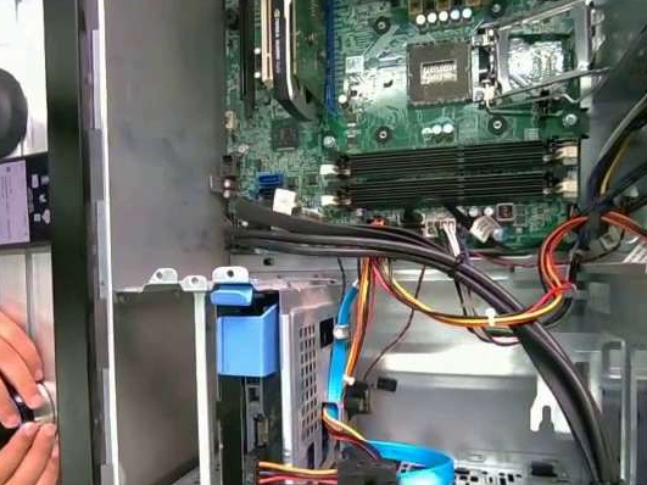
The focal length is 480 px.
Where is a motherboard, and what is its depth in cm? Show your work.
Pixel: (390, 107)
Opposite edges: (225, 113), (584, 120)
Span in the image = √((584 - 225)² + (120 - 113)²) = 359 px
Real span ≈ 24.5 cm
Depth = focal length × real span / span in the image = 480 × 24.5 / 359 = 32.8 cm
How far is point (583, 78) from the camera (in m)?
0.289
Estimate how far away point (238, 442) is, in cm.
21.7
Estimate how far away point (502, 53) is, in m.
0.301
